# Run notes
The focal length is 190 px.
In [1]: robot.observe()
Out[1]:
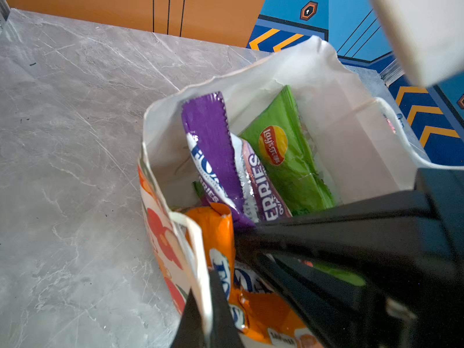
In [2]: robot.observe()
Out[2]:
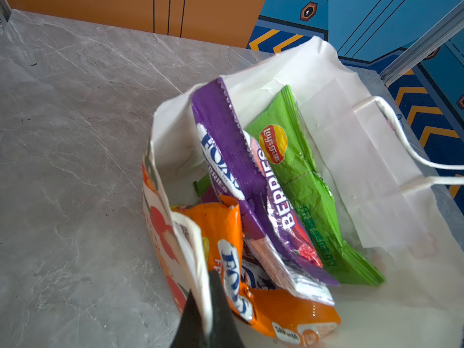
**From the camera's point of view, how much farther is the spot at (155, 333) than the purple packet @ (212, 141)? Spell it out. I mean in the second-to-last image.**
fifteen centimetres

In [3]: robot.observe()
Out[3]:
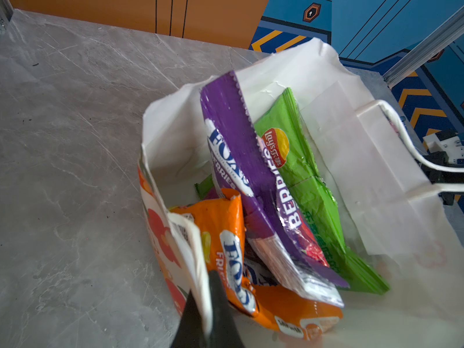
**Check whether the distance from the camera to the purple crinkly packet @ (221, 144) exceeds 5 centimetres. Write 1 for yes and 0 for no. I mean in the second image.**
1

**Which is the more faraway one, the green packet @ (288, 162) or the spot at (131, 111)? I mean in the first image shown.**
the spot at (131, 111)

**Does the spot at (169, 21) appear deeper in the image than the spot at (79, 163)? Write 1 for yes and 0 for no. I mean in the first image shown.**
1

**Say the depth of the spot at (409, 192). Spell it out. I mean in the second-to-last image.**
fourteen centimetres

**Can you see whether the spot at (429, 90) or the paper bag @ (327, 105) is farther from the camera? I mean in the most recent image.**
the spot at (429, 90)

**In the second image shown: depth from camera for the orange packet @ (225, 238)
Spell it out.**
ten centimetres

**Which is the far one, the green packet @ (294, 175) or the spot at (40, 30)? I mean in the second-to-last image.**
the spot at (40, 30)

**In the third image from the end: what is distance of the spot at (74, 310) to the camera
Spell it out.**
twenty-four centimetres

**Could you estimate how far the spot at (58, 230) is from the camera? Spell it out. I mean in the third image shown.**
twenty-six centimetres

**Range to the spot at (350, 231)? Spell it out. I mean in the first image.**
eight centimetres

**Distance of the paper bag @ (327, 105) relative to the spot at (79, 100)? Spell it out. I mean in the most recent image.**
forty-three centimetres

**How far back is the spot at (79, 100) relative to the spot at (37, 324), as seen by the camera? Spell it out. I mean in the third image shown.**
thirteen centimetres

